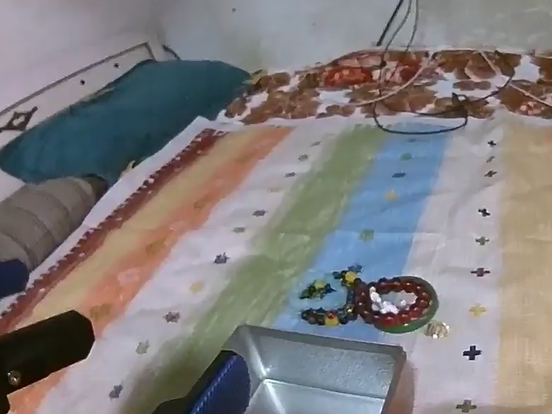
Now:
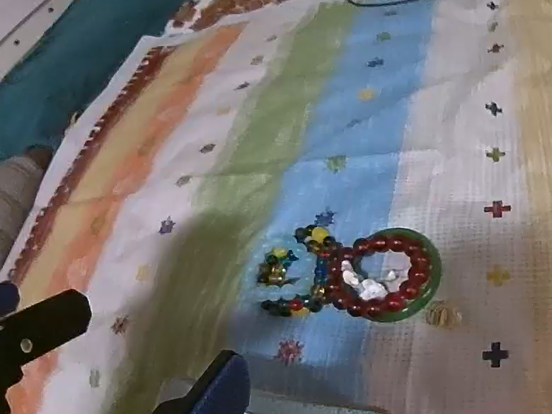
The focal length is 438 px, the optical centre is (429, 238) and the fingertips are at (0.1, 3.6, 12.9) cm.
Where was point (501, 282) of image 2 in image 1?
[479, 313]
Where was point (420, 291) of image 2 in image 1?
[422, 314]
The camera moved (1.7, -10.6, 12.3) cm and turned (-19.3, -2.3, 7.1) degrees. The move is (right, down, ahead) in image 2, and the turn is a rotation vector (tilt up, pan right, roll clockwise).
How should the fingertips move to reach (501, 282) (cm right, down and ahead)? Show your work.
Match in image 1: (479, 313)
Lens distortion: small
Without the rotation = (479, 313) rotated by (19.3, 2.3, -7.1) degrees = (497, 156)
Parallax in y = 156 - 282 = -126 px
Pixels from centre = 156 - 238 = -82 px
Depth = (focal length * move down - pixels from centre * move ahead) / parallax = (438 * (-10.6) - (-82) * 12.3) / (-126) = (-4642.8 - (-1008.6)) / (-126) = -3634.2 / (-126) = 28.8 cm
Right of the camera = (x - centre x) * depth / focal length = (501 - 429) * 28.8 / 438 = 4.7 cm
Down from the camera = (y - centre y) * depth / focal length = (282 - 238) * 28.8 / 438 = 2.9 cm
From the fingertips = (right, down, depth) - fingertips = (4.7, 2.9, 28.8) - (0.1, 3.6, 12.9) = (4.6, -0.7, 15.9) cm
Between the fingers? no
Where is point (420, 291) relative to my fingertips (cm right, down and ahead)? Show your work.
Match in image 1: (422, 314)
Lens distortion: small
Without the rotation = (422, 314) rotated by (19.3, 2.3, -7.1) degrees = (440, 165)
Parallax in y = 165 - 291 = -126 px
Pixels from centre = 165 - 238 = -73 px
Depth = (focal length * move down - pixels from centre * move ahead) / parallax = (438 * (-10.6) - (-73) * 12.3) / (-126) = (-4642.8 - (-897.9)) / (-126) = -3744.9 / (-126) = 29.7 cm
Right of the camera = (x - centre x) * depth / focal length = (420 - 429) * 29.7 / 438 = -0.6 cm
Down from the camera = (y - centre y) * depth / focal length = (291 - 238) * 29.7 / 438 = 3.6 cm
From the fingertips = (right, down, depth) - fingertips = (-0.6, 3.6, 29.7) - (0.1, 3.6, 12.9) = (-0.7, 0.0, 16.8) cm
Between the fingers? no
